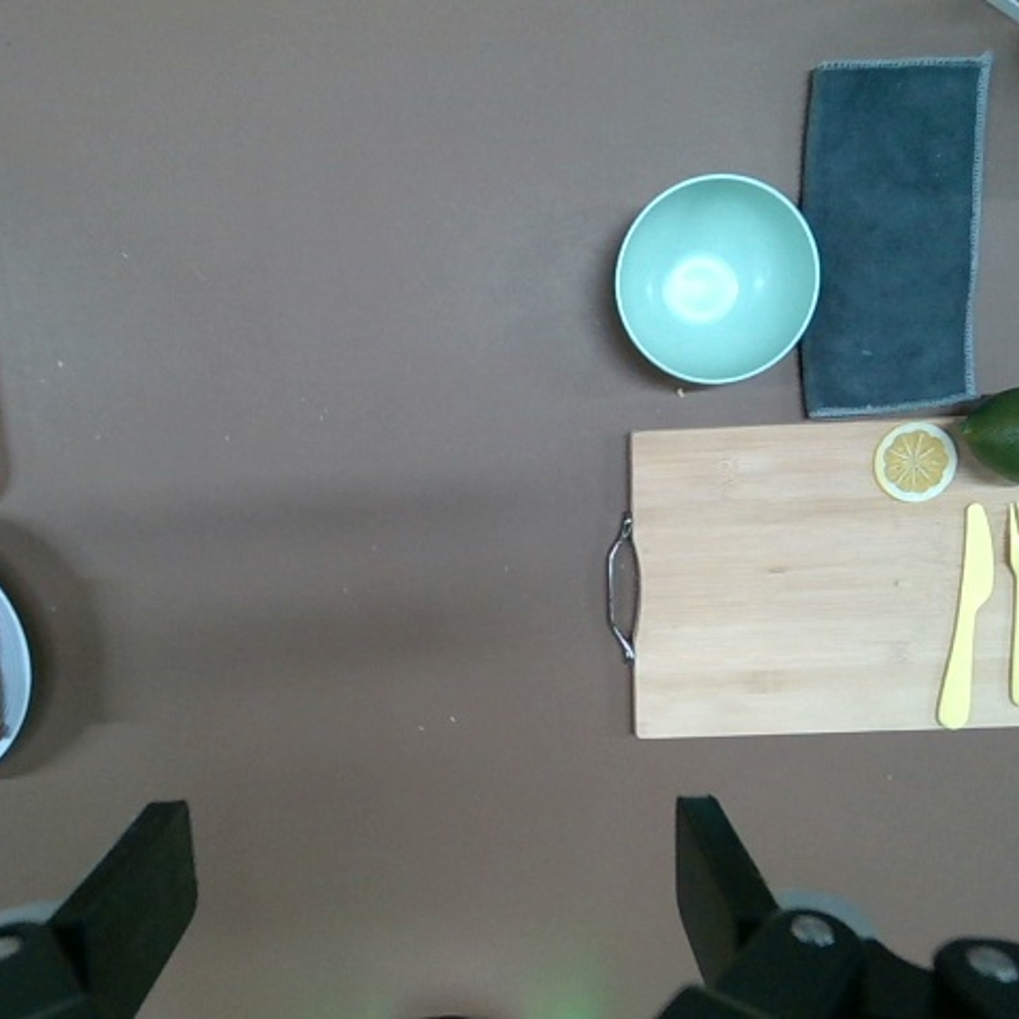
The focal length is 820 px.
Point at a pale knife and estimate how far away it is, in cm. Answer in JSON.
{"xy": [979, 561], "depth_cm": 60.3}
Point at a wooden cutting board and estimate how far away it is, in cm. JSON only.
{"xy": [799, 589], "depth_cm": 61.2}
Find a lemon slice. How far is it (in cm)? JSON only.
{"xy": [918, 455], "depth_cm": 59.0}
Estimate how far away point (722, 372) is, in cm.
55.8
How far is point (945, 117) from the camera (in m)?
0.56
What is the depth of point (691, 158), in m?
0.57
